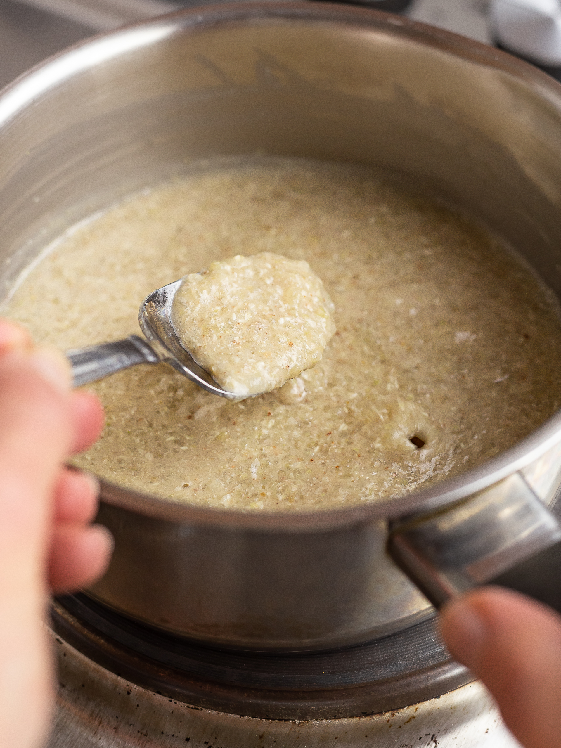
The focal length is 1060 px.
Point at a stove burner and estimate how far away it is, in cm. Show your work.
Pixel: (264, 671)
Endpoints: (55, 629), (470, 680)
Apparent size = √((470 - 55)² + (680 - 629)²) = 418 px
Real size ≈ 12.6 cm
Distance = focal length × real size / apparent size = 1060 × 12.6 / 418 = 32.0 cm
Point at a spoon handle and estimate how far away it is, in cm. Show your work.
Pixel: (109, 358)
Endpoints: (72, 367), (152, 349)
Apparent size = √((152 - 72)² + (367 - 349)²) = 82 px
Real size ≈ 2.5 cm
Distance = focal length × real size / apparent size = 1060 × 2.5 / 82 = 32.3 cm
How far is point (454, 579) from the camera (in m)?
0.263
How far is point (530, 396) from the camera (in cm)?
37.9
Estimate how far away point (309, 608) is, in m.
0.288
